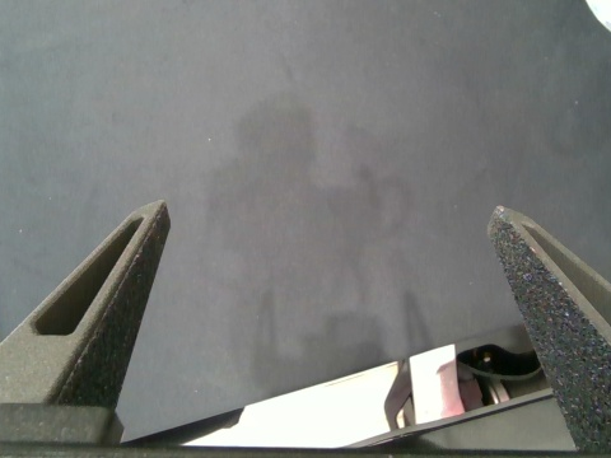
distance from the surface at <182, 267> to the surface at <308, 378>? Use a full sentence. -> Taking depth into account, the surface at <182, 267> and the surface at <308, 378> are 130 millimeters apart.
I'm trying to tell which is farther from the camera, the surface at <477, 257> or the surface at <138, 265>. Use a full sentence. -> Checking the surface at <477, 257> against the surface at <138, 265>, the farther from the camera turns out to be the surface at <477, 257>.
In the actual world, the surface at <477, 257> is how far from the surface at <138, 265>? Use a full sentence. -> A string stretched from the surface at <477, 257> to the surface at <138, 265> would measure 275 millimeters.
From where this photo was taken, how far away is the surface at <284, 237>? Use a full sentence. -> The distance from the camera to the surface at <284, 237> is 325 millimeters.
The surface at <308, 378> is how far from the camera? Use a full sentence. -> Measured from the camera, the surface at <308, 378> is 308 millimeters away.
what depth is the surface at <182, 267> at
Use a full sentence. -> From the viewpoint of this photo, the surface at <182, 267> is 327 millimeters away.
